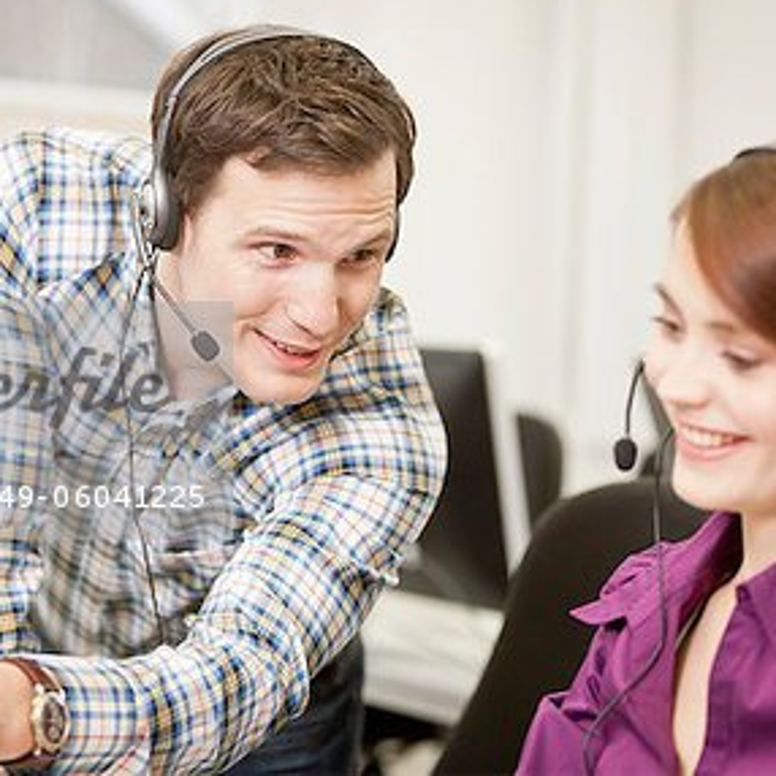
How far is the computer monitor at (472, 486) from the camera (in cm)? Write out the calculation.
Endpoints: (476, 350), (454, 602)
Actual size ≈ 23.7 cm
Size in the image = sqrt((476 - 454)^2 + (602 - 350)^2) = 253 px
Focal length ≈ 2800 px
Depth = focal length * actual size / size in the image = 2800 * 23.7 / 253 = 262.3 cm
